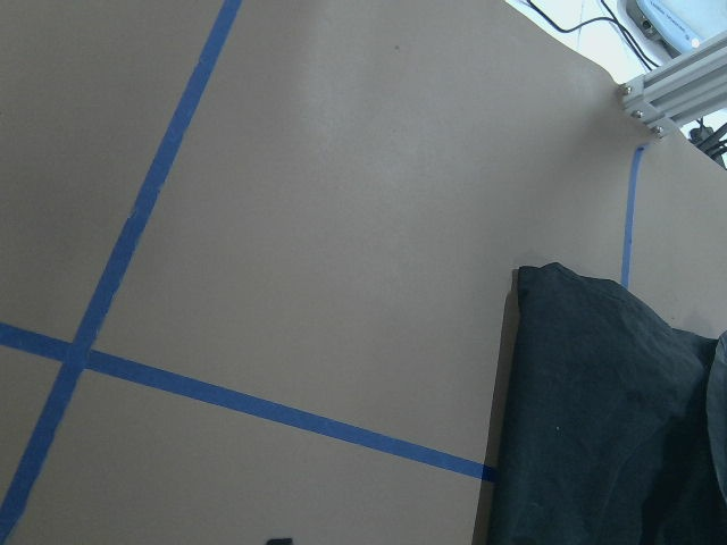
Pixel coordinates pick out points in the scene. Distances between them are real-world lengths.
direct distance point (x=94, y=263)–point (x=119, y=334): 1.6 inches
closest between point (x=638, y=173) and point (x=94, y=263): point (x=94, y=263)
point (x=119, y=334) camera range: 10.9 inches
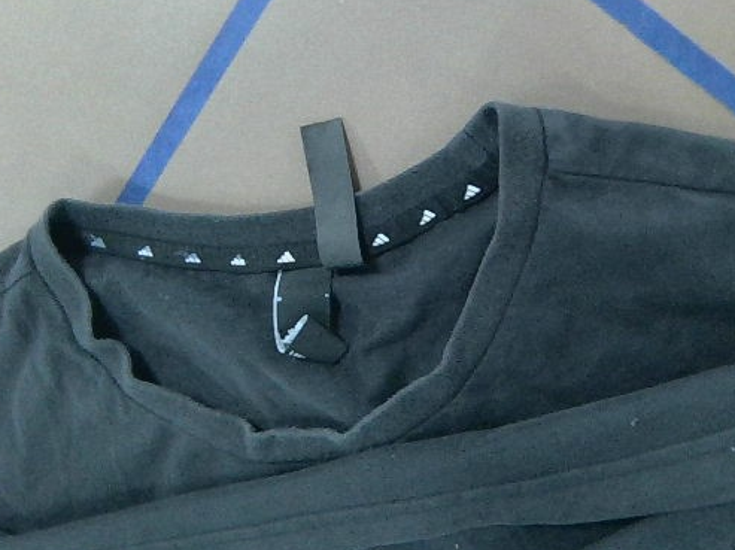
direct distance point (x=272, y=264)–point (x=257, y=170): 1.4 inches
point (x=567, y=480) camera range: 9.6 inches
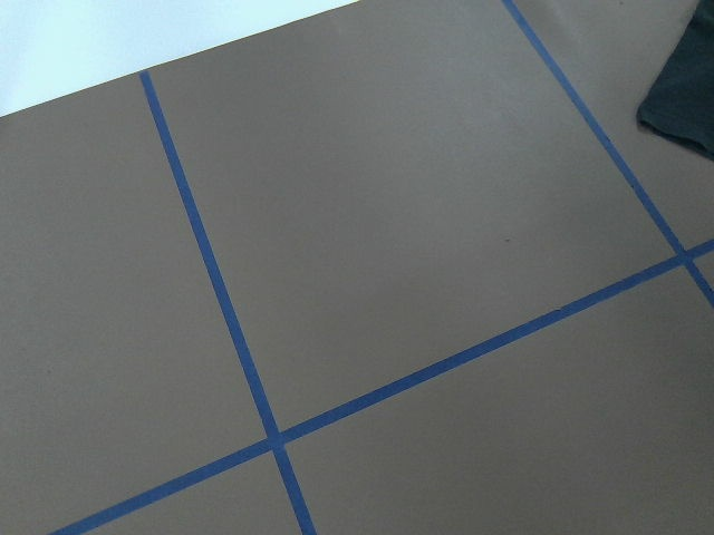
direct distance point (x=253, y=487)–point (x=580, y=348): 11.7 inches
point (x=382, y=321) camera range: 17.9 inches
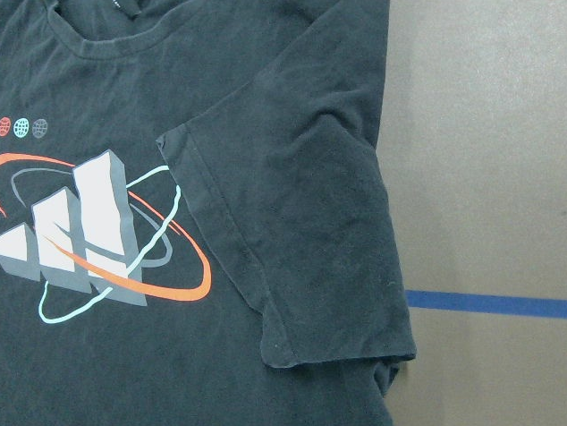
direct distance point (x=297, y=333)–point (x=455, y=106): 6.6 inches
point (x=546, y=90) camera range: 9.5 inches
